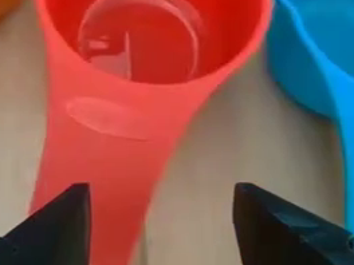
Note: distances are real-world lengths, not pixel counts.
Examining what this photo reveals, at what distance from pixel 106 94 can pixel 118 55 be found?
2.06 inches

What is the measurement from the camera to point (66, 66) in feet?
0.407

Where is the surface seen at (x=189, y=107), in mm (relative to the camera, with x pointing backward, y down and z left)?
(-128, -7, -3)

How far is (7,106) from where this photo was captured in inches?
6.44

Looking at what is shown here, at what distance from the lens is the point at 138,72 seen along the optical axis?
0.565 feet

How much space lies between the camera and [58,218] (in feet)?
0.266

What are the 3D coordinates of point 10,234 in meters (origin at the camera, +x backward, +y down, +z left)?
(-0.074, 0.018, 0.029)

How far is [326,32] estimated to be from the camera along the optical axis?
0.190 m

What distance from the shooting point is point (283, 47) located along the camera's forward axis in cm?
16.5

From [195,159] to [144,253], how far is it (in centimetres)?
4.0

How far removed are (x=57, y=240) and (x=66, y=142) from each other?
53mm

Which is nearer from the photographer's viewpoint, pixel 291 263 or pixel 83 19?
pixel 291 263

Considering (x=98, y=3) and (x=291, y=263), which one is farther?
(x=98, y=3)

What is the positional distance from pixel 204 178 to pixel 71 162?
62mm

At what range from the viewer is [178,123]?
0.126 meters

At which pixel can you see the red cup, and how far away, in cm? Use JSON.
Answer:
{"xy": [148, 21], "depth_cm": 17.8}

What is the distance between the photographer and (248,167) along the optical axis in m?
0.172

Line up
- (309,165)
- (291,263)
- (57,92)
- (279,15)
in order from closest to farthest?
(291,263) → (57,92) → (279,15) → (309,165)
